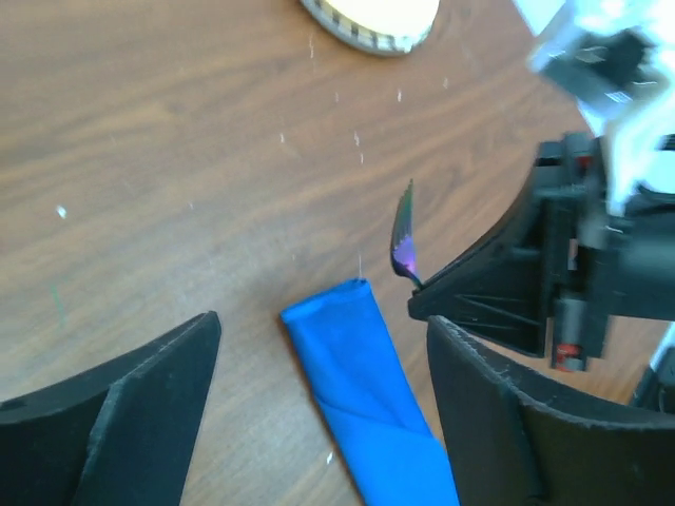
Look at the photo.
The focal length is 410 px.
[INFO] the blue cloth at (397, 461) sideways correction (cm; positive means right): +5.1
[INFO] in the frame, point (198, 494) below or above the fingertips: below
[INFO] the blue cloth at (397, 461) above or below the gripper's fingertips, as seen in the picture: below
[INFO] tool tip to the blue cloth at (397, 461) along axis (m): 0.017
